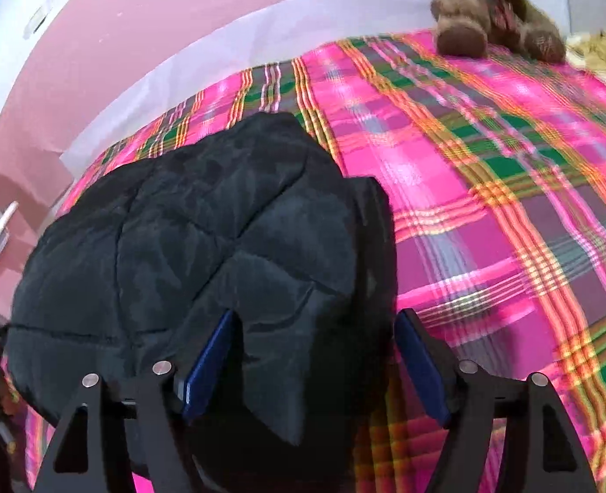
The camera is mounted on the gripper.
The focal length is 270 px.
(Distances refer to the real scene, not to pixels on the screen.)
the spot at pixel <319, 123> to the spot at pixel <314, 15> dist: 464mm
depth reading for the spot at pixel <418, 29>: 499mm
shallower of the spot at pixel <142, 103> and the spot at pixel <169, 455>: The spot at pixel <169, 455>
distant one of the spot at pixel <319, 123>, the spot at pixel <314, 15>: The spot at pixel <314, 15>
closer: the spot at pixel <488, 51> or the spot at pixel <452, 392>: The spot at pixel <452, 392>
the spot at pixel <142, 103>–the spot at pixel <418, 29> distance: 832mm
